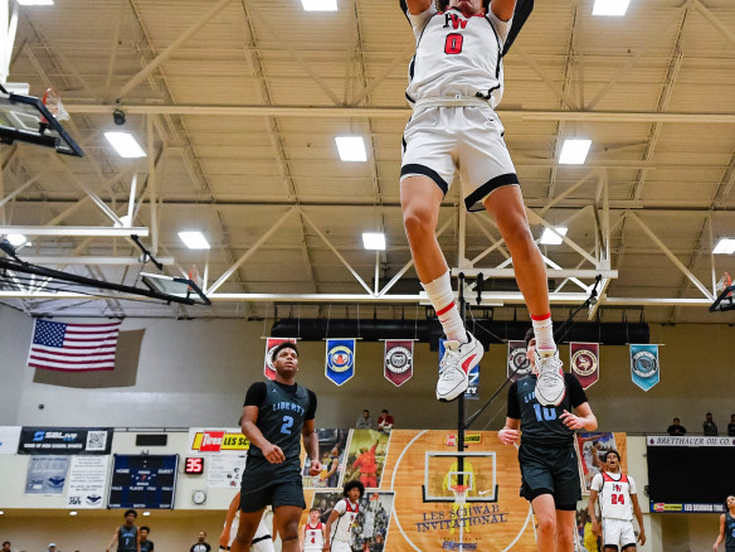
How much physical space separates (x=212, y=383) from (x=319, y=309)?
3829 millimetres

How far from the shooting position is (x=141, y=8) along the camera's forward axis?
611 inches

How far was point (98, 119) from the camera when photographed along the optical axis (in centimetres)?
1843

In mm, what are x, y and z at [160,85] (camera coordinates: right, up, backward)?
(-3733, 3497, -17623)

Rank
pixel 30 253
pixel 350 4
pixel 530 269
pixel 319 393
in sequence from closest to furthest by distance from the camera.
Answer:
pixel 530 269 < pixel 350 4 < pixel 30 253 < pixel 319 393

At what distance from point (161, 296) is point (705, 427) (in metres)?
15.5

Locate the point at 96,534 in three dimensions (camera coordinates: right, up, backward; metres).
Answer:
(-7.41, -7.15, -27.29)

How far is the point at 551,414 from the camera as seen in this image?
20.3 feet

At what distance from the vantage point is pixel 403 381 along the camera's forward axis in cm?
2247

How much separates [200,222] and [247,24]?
8.22 meters

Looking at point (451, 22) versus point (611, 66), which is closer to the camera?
point (451, 22)

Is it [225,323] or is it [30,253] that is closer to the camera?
[30,253]

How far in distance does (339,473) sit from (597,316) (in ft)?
25.6

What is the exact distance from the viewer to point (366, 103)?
15979 mm

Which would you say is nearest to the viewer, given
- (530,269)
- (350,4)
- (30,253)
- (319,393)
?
(530,269)

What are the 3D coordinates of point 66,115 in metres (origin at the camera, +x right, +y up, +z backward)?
(-3.81, 2.06, -12.49)

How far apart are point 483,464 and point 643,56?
12.2 metres

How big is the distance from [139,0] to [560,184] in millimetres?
9337

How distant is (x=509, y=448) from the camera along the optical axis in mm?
23765

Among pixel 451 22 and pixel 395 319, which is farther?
pixel 395 319

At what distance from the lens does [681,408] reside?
91.1 feet

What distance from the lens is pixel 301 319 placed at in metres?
24.5

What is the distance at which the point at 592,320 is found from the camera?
24.6 metres
